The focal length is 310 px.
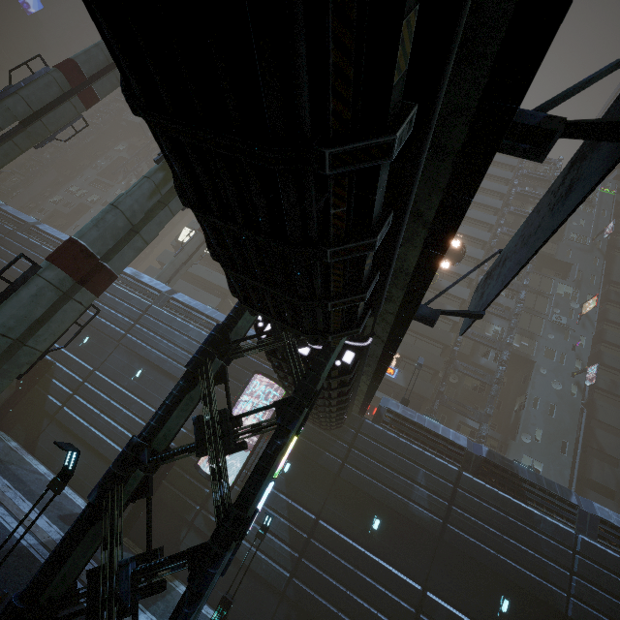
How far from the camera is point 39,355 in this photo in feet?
35.7

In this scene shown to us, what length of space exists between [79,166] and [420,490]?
7230 cm

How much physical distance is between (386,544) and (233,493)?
8.71 m

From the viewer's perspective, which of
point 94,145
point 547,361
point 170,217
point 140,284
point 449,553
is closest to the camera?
point 170,217

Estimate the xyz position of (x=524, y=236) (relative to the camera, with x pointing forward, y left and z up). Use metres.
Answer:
(6.66, -4.61, 1.57)

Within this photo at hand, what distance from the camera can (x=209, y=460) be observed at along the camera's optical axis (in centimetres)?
632

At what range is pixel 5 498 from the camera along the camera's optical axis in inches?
564

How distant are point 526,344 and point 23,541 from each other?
41558mm

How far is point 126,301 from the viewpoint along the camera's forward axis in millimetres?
24625

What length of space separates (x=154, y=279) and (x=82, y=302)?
16.3 m

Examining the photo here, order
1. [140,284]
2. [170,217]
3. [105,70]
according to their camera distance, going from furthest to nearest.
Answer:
1. [140,284]
2. [105,70]
3. [170,217]

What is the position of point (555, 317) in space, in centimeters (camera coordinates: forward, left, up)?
(3481, -2758, -82)

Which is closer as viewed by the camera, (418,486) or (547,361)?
(418,486)

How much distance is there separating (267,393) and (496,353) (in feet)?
87.4

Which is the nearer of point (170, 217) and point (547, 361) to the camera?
point (170, 217)

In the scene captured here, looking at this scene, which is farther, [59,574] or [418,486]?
[418,486]

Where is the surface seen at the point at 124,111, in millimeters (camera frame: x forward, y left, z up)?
(61906, 37047, 39562)

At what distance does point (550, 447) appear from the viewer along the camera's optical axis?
1141 inches

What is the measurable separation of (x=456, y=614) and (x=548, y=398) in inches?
949

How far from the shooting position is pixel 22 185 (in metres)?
52.1

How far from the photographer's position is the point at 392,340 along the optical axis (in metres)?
9.17

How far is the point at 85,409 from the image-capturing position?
67.8ft

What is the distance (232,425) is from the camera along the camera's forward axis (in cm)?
763
